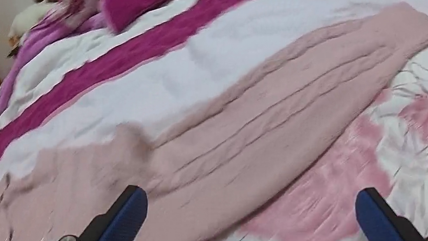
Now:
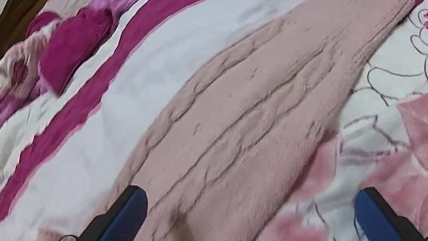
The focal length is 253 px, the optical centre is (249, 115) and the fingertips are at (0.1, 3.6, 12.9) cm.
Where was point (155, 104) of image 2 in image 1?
[263, 48]
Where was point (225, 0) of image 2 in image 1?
out of view
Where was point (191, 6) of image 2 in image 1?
out of view
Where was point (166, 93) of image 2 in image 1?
[277, 43]
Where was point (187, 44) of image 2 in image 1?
[287, 17]
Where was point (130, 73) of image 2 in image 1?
[230, 24]
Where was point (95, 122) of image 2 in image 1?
[181, 55]
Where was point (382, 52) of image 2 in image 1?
[418, 55]
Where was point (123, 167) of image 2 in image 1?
[226, 88]
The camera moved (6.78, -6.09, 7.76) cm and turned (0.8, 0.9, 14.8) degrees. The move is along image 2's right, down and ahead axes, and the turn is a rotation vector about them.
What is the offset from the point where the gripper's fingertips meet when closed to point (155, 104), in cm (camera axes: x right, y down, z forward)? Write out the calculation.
Match in image 1: (263, 48)
Lens distortion: small
With the camera's turn undone = (263, 48) rotated by (-0.8, -0.9, -14.8) degrees = (242, 51)
Shift in x = 242 − 155 = 87 px
Pixels from centre = 242 − 249 = -7 px
Depth = (focal length × move right − pixels from centre × move ahead) / shift = (253 × 6.78 − (-7) × 7.76) / 87 = (1715.34 − (-54.32)) / 87 = 1769.66 / 87 = 20.3 cm
Right of the camera ≈ -7.9 cm
Down from the camera ≈ -1.0 cm
From the fingertips = (right, down, depth) − fingertips = (-7.9, -1.0, 20.3) − (0.1, 3.6, 12.9) = (-8.0, -4.6, 7.4) cm
Between the fingers? no
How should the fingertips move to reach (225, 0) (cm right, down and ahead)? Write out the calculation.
Match in image 1: out of view, so can't triangulate
Depth ≈ 25.1 cm
Right of the camera ≈ -2.6 cm
Down from the camera ≈ -12.4 cm
From the fingertips = (right, down, depth) − fingertips = (-2.6, -12.4, 25.1) − (0.1, 3.6, 12.9) = (-2.7, -16.0, 12.2) cm
Between the fingers? no
